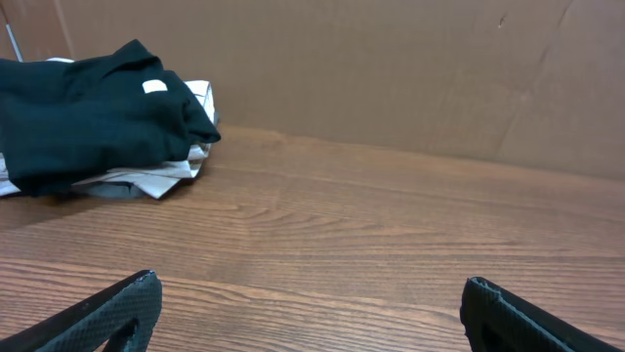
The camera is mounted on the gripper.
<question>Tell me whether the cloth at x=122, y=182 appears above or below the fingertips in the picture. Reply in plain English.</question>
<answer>The cloth at x=122, y=182 appears above the fingertips in the picture.</answer>
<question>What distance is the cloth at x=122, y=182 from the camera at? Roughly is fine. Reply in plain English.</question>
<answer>I'd say 14 inches.</answer>
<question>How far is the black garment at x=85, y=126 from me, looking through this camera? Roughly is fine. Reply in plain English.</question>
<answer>Estimated at 13 inches.</answer>
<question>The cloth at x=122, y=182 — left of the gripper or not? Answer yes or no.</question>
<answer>yes</answer>
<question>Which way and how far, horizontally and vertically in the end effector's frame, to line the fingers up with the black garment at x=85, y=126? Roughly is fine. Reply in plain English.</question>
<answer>Go 9 inches left and 1 inch down.</answer>
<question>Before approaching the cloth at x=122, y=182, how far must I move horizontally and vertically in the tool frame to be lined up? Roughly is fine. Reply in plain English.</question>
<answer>It's 9 inches left and 4 inches down in the gripper's frame.</answer>
